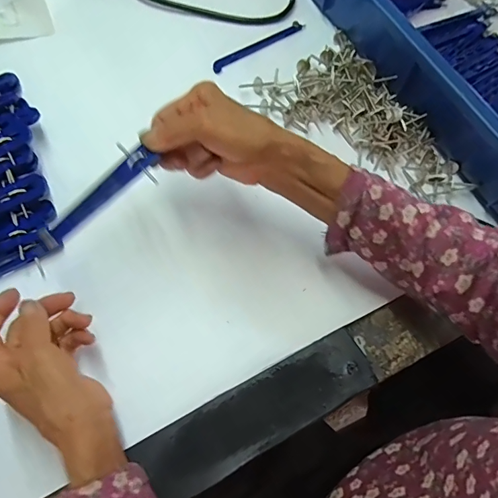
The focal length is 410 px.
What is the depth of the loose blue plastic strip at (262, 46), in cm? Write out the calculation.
Endpoints: (212, 69), (300, 23)
Physical size ≈ 11.4 cm
Size in pixels = sqrt((300 - 212)^2 + (69 - 23)^2) = 99 px
Distance = focal length * physical size / size in pixels = 410 * 11.4 / 99 = 47.2 cm
